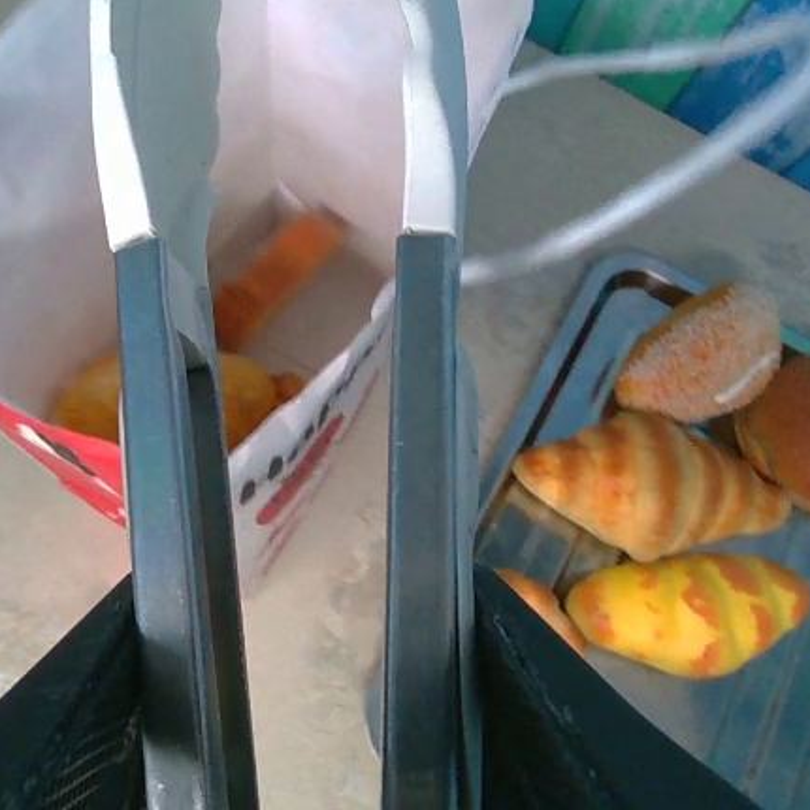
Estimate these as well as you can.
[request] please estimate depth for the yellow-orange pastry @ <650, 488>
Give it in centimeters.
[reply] roughly 38.5 cm
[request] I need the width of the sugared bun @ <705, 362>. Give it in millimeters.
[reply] roughly 66 mm
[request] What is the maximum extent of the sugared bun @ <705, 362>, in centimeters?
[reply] roughly 9.5 cm
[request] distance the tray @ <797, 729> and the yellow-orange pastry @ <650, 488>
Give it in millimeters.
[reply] roughly 155 mm
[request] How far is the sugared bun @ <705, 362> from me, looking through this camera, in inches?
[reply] roughly 16.1 in
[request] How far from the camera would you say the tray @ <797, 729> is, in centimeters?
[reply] roughly 39.1 cm
